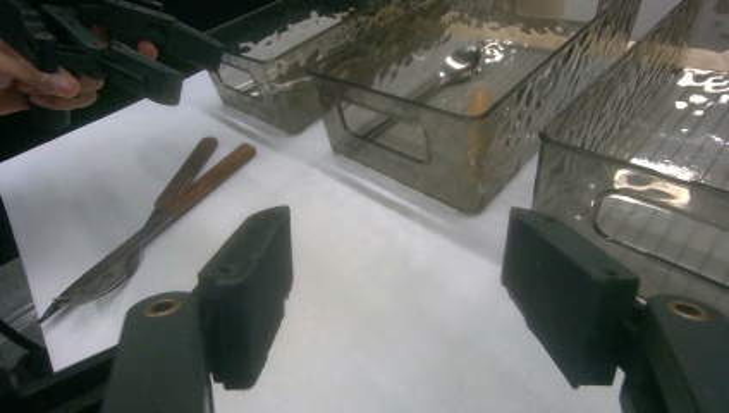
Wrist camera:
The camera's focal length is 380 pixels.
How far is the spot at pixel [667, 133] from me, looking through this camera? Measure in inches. 10.7
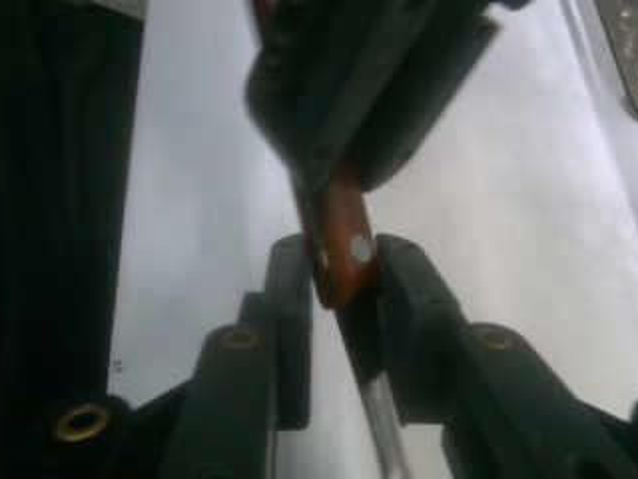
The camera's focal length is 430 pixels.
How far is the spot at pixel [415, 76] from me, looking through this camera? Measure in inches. 3.2
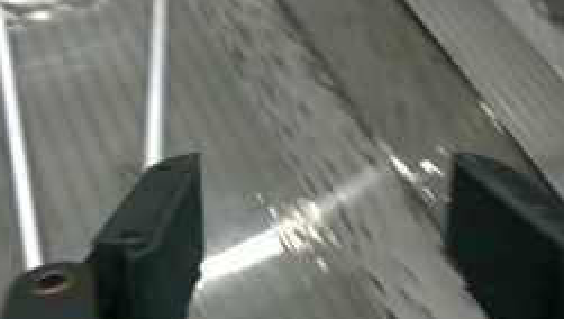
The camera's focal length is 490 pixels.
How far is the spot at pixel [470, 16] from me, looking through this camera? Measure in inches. 13.0
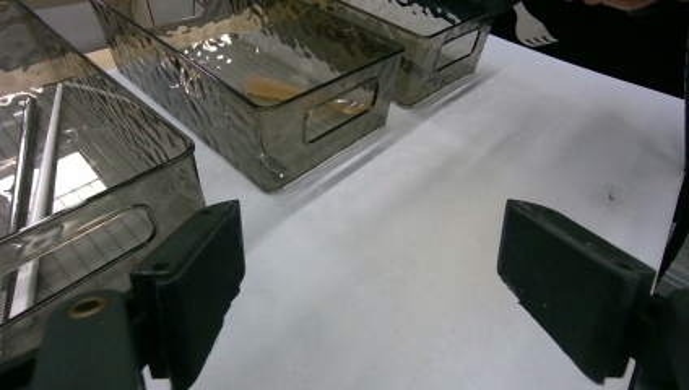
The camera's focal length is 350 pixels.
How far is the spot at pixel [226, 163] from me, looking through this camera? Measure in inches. 11.4
